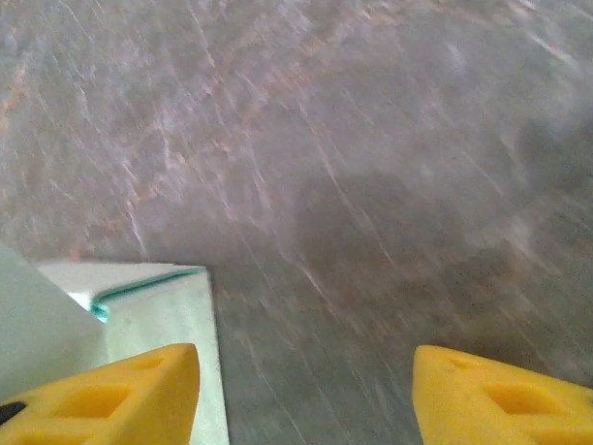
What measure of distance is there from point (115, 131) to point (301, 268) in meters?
0.102

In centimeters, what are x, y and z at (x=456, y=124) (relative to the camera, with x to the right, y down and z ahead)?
(3.5, -2.1, 8.2)

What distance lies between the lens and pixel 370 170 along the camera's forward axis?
3.73 inches

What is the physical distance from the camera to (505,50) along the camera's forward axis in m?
0.075

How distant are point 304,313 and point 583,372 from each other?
0.067 metres

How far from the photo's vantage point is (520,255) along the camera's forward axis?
3.06 inches

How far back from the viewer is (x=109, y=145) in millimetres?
160

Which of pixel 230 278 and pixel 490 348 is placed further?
pixel 230 278

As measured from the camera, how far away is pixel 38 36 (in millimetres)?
185

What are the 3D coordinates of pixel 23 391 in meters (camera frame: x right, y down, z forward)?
(-0.055, 0.034, 0.077)

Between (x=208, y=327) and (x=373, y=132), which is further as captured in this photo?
(x=208, y=327)

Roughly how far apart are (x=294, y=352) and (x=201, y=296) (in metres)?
0.040

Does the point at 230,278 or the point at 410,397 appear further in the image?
the point at 230,278

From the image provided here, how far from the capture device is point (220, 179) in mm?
125

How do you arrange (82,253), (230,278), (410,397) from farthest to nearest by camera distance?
1. (82,253)
2. (230,278)
3. (410,397)

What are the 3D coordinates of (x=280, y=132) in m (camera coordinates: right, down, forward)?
(-0.005, -0.026, 0.109)

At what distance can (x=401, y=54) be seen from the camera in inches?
3.41

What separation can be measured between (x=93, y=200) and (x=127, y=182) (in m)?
0.029

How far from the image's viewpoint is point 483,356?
8.4 centimetres

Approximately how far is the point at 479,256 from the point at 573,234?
0.71 inches

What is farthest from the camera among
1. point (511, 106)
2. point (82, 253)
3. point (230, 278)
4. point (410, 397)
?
point (82, 253)

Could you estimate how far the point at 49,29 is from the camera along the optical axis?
178 mm
